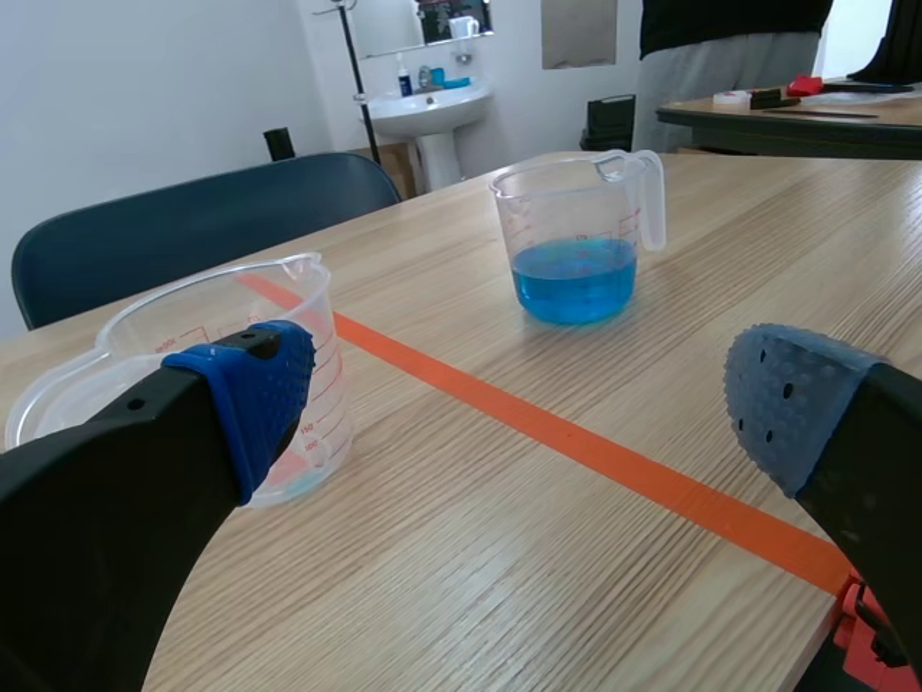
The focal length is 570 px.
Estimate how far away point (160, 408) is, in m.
0.076
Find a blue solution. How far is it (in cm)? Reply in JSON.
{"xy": [571, 281], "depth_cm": 33.0}
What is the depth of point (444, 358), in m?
0.341
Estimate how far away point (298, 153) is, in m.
2.380
